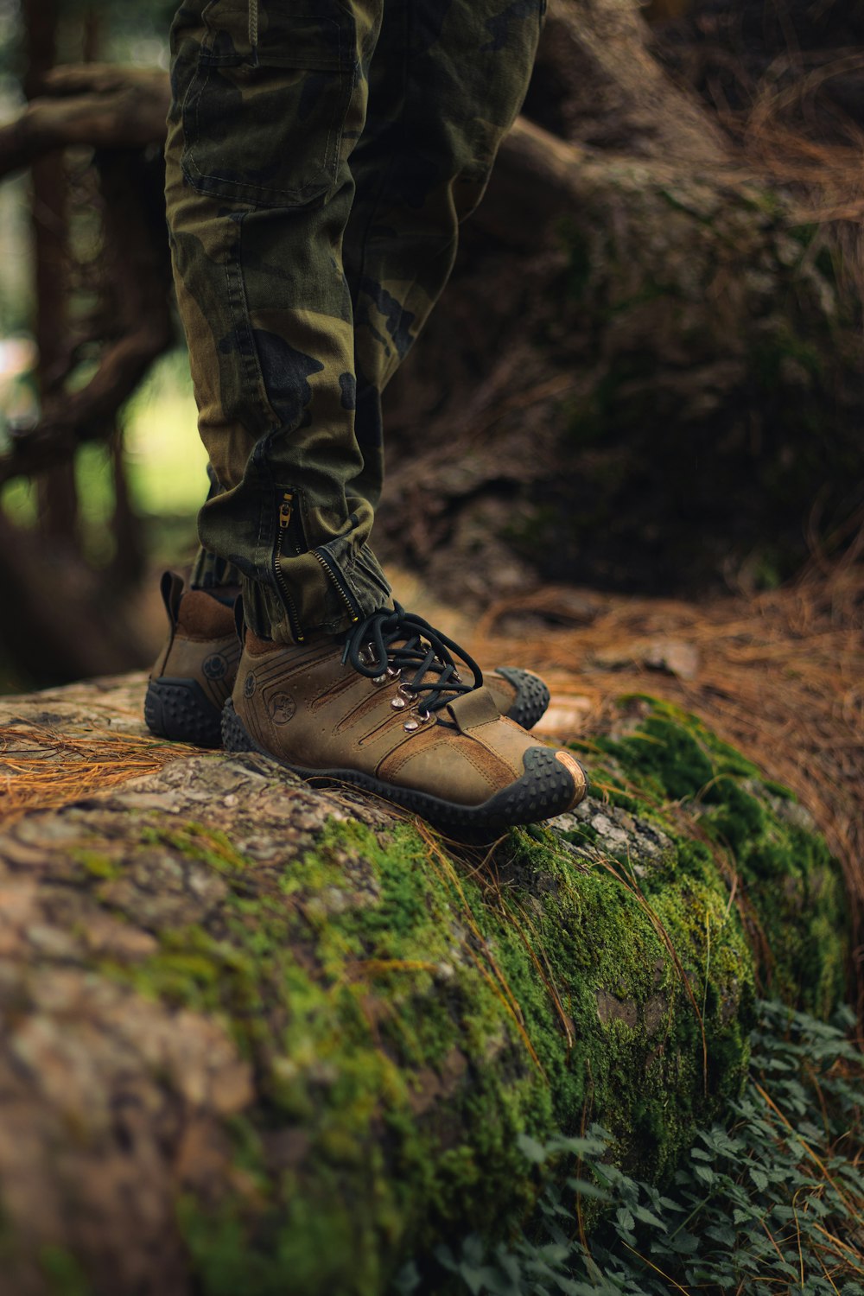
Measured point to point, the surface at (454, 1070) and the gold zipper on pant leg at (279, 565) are 12.8 in apart.
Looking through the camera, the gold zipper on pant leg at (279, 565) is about 29.8 in away.
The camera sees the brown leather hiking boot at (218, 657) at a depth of 36.1 in.
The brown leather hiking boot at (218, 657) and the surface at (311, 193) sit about 13.9 in from each other.
